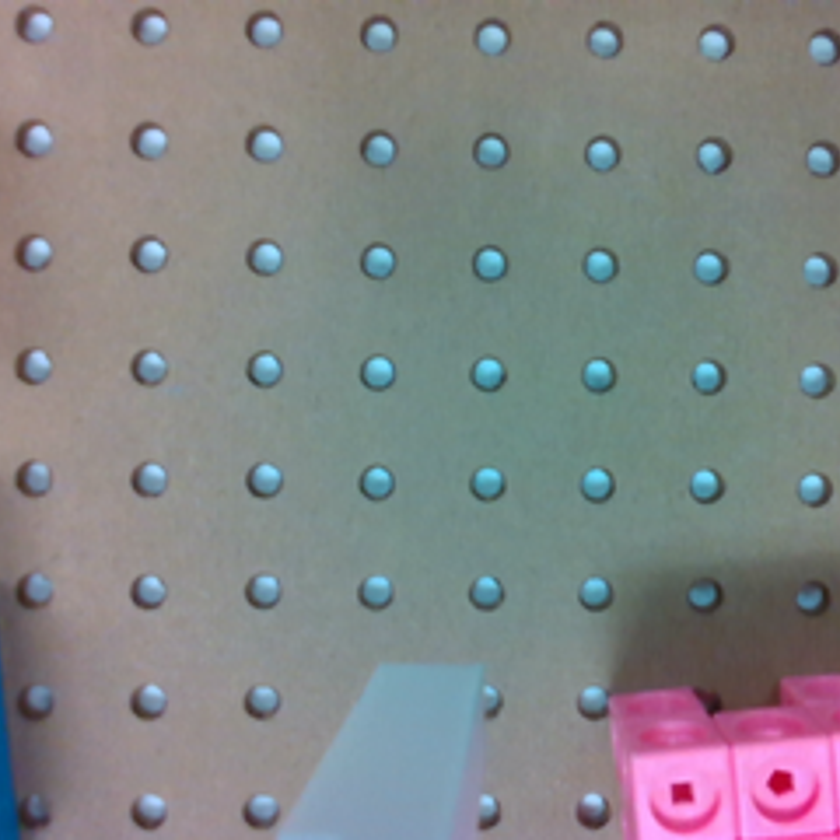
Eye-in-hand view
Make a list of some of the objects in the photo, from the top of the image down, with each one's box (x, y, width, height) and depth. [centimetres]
1. pink plastic block: [609, 693, 126, 147], 20.4 cm
2. pink plastic block: [714, 707, 122, 133], 20.5 cm

